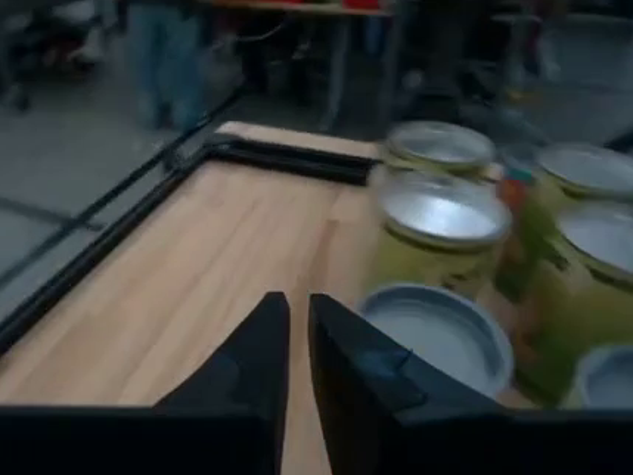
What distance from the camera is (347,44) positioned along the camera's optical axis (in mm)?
3151

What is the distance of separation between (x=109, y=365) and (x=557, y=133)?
3.44m

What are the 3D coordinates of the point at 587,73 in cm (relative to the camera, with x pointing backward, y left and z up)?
(-447.3, -237.5, 145.2)

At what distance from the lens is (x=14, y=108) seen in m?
3.15

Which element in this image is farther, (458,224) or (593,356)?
(458,224)

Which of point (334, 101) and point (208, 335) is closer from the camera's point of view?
point (208, 335)

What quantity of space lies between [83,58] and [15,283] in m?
3.01

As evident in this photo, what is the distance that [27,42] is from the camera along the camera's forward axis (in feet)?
11.07

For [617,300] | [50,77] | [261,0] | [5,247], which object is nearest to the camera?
[617,300]

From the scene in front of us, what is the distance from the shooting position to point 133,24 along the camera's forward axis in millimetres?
2731

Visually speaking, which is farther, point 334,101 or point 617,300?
point 334,101

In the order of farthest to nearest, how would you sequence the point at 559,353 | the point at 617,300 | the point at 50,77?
1. the point at 50,77
2. the point at 559,353
3. the point at 617,300

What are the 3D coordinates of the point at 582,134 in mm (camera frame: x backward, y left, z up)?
(-3291, -1709, 666)

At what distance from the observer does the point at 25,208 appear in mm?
2147

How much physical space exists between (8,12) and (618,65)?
5.20 m

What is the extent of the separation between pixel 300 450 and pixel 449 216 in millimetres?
248

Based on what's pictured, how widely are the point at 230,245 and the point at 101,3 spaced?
13.627ft

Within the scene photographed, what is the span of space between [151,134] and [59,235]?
1.15 m

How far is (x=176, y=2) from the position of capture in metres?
2.67

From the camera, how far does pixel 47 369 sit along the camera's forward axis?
435 millimetres

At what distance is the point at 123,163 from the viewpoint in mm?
2612

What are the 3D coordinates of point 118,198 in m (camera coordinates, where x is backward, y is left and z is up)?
(-2.294, 0.990, 0.196)

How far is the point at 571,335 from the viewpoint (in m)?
0.26
